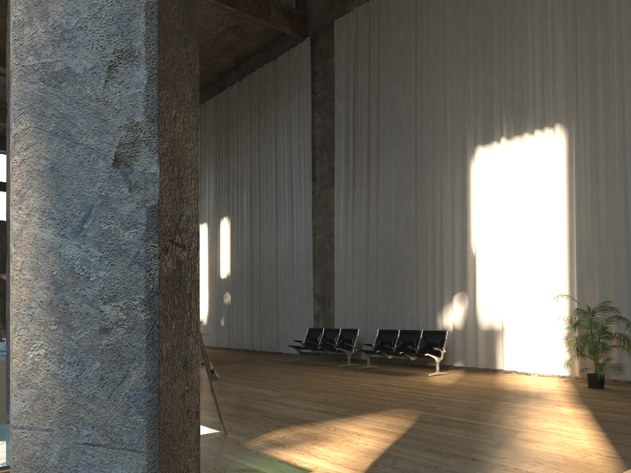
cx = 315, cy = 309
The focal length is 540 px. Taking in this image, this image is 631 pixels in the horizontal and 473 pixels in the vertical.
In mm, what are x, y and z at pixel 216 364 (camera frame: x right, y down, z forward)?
(-2296, 1283, 12572)

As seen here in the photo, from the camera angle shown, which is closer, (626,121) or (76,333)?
(76,333)

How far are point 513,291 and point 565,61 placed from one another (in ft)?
13.3

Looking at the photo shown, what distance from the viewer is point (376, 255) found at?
12654 mm

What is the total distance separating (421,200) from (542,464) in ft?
27.6

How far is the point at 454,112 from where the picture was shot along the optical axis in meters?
11.0

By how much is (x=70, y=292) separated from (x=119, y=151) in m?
0.31

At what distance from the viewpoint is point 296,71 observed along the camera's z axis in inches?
595

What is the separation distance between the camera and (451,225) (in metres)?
11.2

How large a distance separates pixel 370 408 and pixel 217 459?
106 inches

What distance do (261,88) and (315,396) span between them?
12.0 metres

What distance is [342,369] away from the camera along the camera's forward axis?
11379 millimetres

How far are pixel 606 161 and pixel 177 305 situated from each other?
9415mm

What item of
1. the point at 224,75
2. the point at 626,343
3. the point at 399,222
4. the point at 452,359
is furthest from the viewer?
the point at 224,75

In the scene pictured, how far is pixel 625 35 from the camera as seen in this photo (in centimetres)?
862

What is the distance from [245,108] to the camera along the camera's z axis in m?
17.1

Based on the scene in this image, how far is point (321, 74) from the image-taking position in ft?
47.6

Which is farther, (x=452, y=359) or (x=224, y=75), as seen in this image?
(x=224, y=75)

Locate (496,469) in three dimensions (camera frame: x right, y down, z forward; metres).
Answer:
(1.31, 1.16, 3.92)

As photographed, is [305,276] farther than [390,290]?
Yes

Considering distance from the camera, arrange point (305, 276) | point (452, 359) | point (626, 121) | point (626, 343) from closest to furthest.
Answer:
point (626, 343) → point (626, 121) → point (452, 359) → point (305, 276)

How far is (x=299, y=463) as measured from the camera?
412 cm

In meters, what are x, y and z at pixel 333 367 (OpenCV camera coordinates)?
(0.40, 1.26, 11.80)
